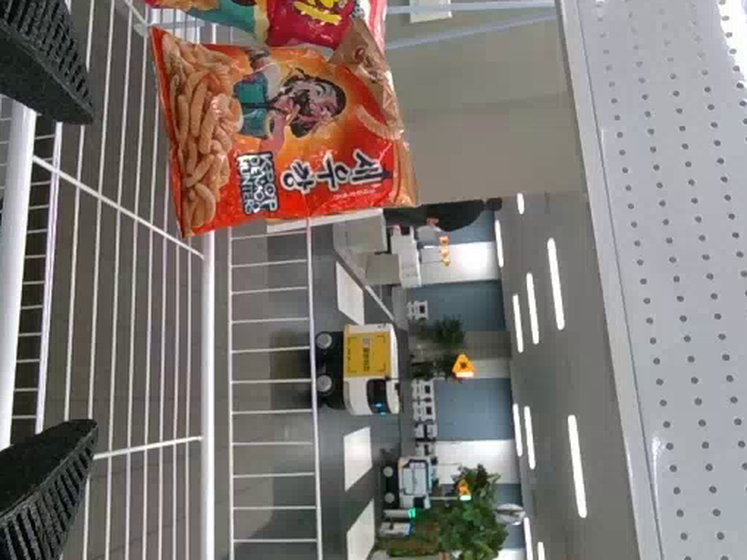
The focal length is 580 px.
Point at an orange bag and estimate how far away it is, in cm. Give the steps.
Pixel: (281, 132)
Edges: (169, 131), (397, 102)
Apparent size = √((397 − 169)² + (131 − 102)²) = 230 px
Physical size ≈ 19.4 cm
Distance = focal length × physical size / apparent size = 580 × 19.4 / 230 = 48.9 cm
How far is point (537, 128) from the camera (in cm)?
170.2
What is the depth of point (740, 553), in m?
0.42
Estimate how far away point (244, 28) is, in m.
0.51
